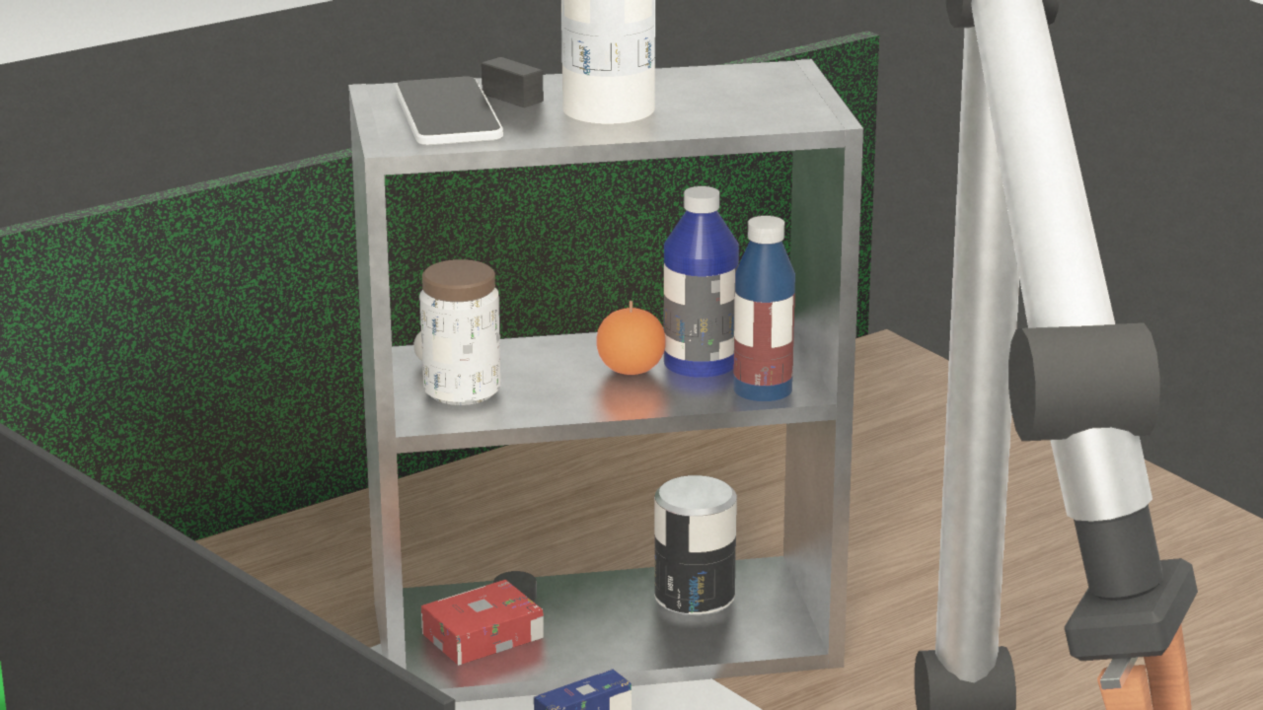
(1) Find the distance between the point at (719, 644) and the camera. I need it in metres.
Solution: 2.33 meters
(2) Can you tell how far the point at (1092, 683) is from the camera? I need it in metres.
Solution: 2.30 meters
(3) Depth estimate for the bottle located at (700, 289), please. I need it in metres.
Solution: 2.23 meters
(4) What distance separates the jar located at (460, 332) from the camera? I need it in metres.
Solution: 2.18 meters
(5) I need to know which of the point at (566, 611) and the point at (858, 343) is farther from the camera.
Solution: the point at (858, 343)
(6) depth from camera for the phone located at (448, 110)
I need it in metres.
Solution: 2.14 meters
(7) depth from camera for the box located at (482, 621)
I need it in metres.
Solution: 2.31 meters
